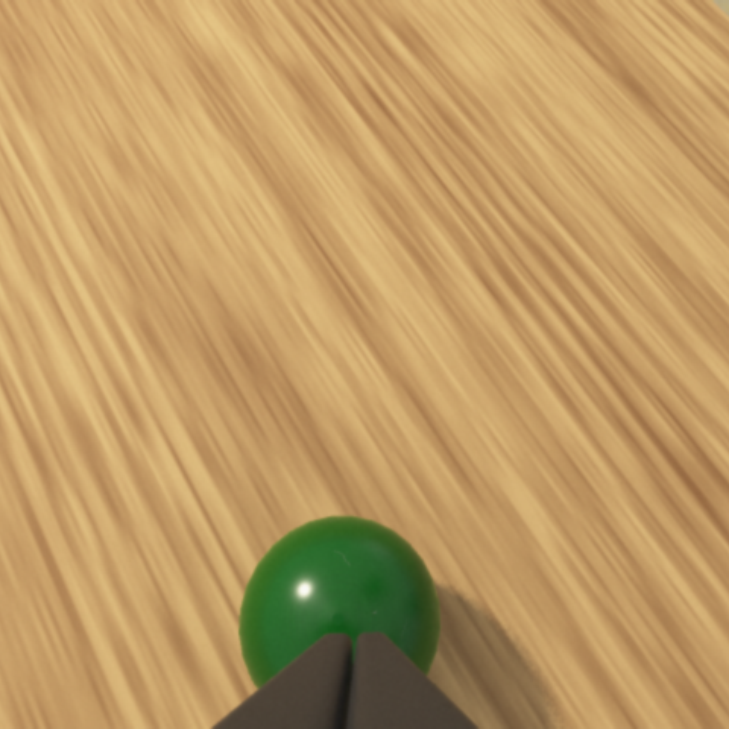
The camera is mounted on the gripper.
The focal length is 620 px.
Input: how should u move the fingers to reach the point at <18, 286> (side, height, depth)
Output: 5.5 in to the left; 2.6 in up; 5.5 in forward
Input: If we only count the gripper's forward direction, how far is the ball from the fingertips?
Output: 1.7 in
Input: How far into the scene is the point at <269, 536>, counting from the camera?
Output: 8.4 in
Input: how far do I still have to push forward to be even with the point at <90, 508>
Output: 4.0 in
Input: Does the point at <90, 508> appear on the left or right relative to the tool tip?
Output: Left
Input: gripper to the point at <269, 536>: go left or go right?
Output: Left
